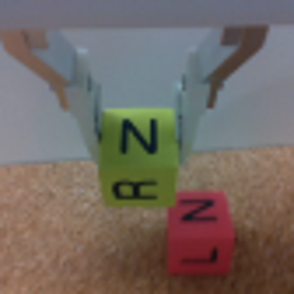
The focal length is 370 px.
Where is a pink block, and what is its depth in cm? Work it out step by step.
Position in the image: (201, 232)
Edges: (201, 194), (201, 271)
Size in the image = 271 - 194 = 77 px
True size ≈ 4.0 cm
Distance from the camera = focal length · true size / size in the image = 370 · 4.0 / 77 = 19.2 cm
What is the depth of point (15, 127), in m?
0.274
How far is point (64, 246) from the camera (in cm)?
22.0
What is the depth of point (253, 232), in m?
0.224
